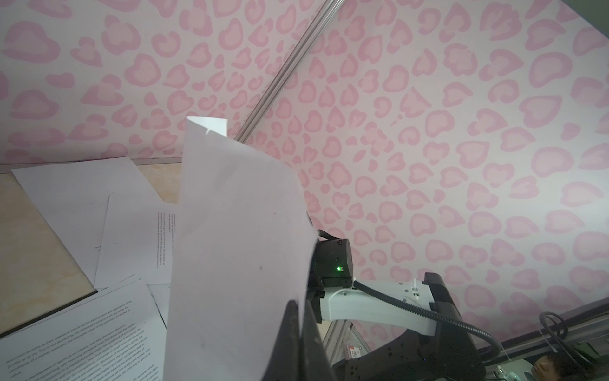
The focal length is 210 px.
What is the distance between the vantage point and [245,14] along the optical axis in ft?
1.728

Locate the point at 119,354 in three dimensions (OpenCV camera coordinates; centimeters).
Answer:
(-29.9, 25.9, 35.9)

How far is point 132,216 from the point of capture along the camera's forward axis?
1.661ft

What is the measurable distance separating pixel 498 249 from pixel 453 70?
470 millimetres

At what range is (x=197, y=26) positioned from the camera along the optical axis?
0.474 metres

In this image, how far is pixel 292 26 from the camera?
2.132 ft

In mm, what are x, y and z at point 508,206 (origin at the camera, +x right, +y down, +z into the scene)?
(559, 40, 563)

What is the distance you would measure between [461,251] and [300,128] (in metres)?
0.627

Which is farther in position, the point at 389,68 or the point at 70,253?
the point at 389,68

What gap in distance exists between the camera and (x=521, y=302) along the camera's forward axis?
57.3 cm

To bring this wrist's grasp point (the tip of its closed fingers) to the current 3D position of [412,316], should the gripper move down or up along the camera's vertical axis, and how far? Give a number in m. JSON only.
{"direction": "down", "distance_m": 0.124}

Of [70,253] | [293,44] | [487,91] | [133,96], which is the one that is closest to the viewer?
[70,253]

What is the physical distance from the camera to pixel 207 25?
0.488 meters

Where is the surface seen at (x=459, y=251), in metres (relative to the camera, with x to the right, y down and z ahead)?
(0.476, 0.168, 0.625)

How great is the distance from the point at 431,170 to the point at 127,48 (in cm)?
78.9

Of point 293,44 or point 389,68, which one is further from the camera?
point 293,44

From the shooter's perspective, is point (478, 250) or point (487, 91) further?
point (478, 250)

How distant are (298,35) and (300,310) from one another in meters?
0.794

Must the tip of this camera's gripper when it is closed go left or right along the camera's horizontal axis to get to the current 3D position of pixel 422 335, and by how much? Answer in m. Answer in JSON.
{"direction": "right", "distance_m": 0.206}

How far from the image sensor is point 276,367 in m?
0.060

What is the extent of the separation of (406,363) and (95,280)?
564 mm

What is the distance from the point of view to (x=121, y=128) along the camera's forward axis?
53.1cm

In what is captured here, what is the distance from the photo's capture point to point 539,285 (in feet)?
1.812

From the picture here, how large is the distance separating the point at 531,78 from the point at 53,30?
0.963 meters

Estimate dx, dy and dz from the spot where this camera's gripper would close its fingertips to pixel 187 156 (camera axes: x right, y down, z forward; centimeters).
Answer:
(-6.4, -6.9, 3.3)

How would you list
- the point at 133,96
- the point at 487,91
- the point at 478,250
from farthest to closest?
the point at 478,250 > the point at 487,91 > the point at 133,96

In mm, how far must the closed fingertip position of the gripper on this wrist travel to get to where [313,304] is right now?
302
